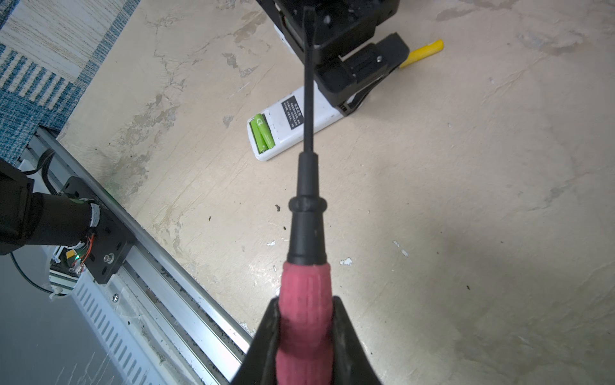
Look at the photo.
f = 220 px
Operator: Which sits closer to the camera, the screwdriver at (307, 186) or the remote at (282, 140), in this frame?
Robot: The screwdriver, it seems.
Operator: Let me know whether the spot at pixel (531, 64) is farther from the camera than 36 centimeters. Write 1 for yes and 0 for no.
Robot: 0
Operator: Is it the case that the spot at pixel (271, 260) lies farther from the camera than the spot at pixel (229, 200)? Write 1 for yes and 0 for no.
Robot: 0
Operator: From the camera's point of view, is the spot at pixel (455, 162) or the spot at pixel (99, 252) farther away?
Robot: The spot at pixel (99, 252) is more distant.
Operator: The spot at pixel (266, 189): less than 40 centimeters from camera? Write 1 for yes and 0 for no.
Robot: 1
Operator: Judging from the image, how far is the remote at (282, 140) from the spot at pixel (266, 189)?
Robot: About 5.6 centimeters, straight-line.
